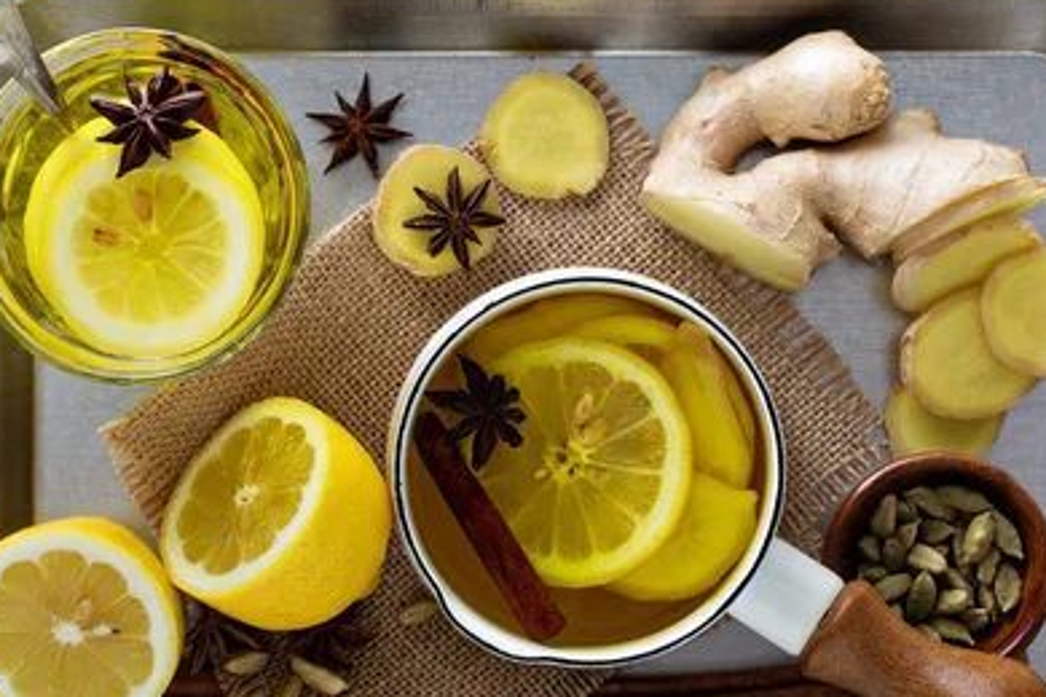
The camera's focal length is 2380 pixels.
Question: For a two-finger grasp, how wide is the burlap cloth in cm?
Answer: approximately 17.2 centimetres

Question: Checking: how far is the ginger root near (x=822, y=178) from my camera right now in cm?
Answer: approximately 63.9 centimetres

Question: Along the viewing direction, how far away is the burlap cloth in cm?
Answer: approximately 64.2 centimetres

